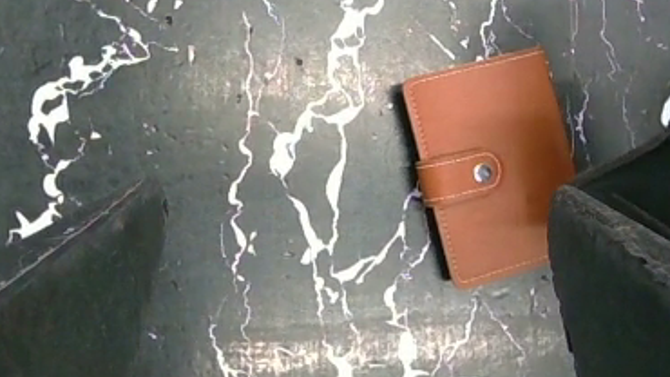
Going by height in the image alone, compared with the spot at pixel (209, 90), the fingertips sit lower.
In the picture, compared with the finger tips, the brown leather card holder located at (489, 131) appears higher.
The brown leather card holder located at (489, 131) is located 20.5 cm from the end effector's fingertips.
